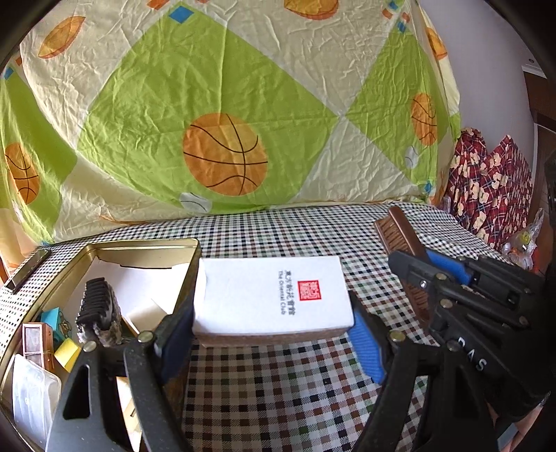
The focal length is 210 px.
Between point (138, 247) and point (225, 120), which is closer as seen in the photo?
point (138, 247)

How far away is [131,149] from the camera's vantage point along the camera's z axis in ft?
0.965

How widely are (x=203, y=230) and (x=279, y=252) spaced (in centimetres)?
15.2

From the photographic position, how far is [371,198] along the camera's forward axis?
48.1cm

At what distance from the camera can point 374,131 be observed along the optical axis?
401 millimetres

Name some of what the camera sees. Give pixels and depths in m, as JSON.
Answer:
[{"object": "white box", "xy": [273, 297], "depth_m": 0.096}]

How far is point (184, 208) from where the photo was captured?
0.398 meters

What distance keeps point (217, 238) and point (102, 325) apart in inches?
10.32

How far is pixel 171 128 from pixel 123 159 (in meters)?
0.109

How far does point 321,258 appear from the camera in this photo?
0.110m

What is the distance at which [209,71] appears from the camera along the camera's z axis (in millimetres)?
269

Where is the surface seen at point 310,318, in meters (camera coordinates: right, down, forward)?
(0.017, 0.037, 0.090)

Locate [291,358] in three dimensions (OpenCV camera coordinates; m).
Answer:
(0.016, 0.104, 0.161)

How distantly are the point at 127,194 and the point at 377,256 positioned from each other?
46.5 cm

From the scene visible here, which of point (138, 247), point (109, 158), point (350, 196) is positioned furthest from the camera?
point (350, 196)

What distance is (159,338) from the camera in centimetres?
6.9

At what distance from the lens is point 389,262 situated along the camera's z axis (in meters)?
0.136

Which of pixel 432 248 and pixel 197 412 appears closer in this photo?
pixel 197 412
